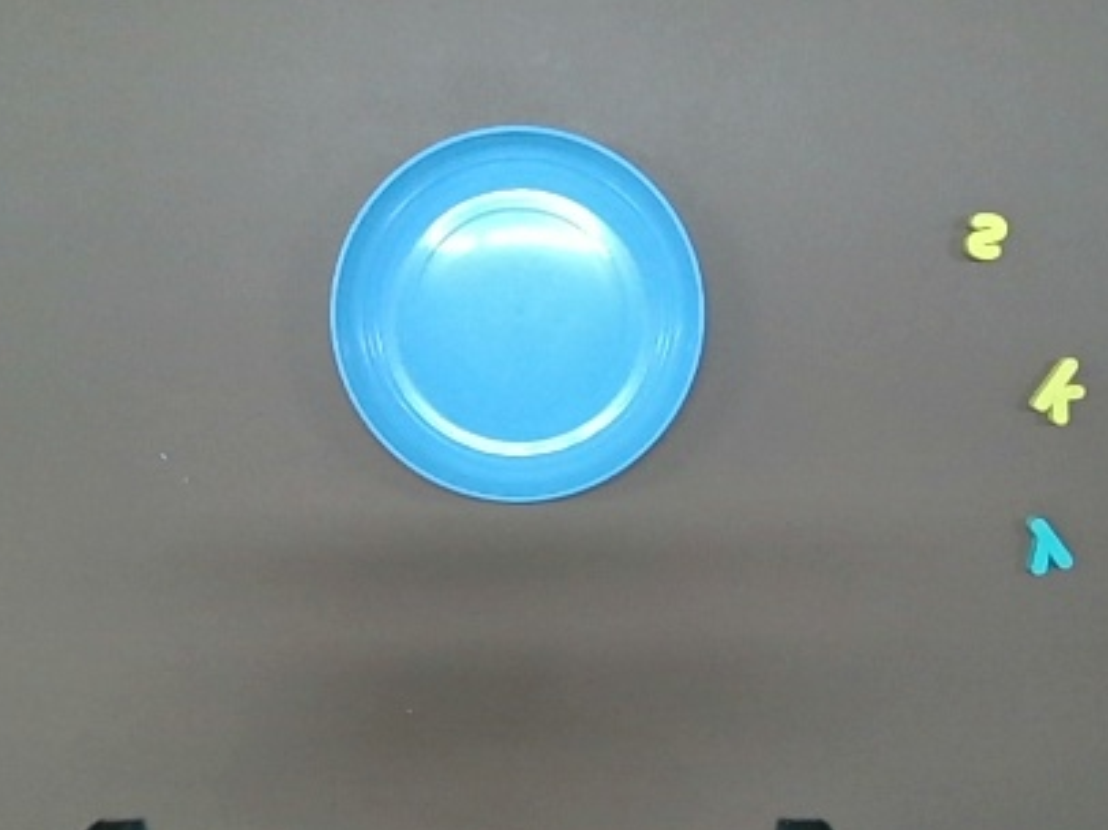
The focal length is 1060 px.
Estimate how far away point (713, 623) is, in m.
0.604
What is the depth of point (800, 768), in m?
0.615
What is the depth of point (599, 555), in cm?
60.0
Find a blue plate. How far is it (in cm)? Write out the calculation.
Location: (514, 296)
Endpoints: (517, 126), (517, 501)
Size in the image = 501 - 126 = 375 px
Physical size ≈ 19.7 cm
Depth = focal length × physical size / size in the image = 1060 × 19.7 / 375 = 55.7 cm
